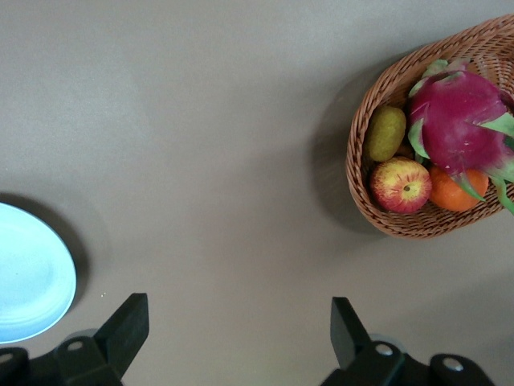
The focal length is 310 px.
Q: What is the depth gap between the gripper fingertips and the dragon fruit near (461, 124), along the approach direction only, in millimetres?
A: roughly 182 millimetres
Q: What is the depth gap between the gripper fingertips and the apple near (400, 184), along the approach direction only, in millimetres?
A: roughly 217 millimetres
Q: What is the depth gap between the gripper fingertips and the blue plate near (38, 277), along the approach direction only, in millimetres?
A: roughly 239 millimetres
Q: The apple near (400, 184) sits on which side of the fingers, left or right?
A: right
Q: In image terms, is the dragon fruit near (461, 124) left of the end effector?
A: no
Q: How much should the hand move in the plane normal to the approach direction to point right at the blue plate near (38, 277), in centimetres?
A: left 28.3 centimetres, down 6.5 centimetres
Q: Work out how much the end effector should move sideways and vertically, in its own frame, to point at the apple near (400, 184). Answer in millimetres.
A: right 180 millimetres, up 58 millimetres
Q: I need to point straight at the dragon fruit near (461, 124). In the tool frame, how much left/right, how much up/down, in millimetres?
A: right 229 millimetres, up 125 millimetres
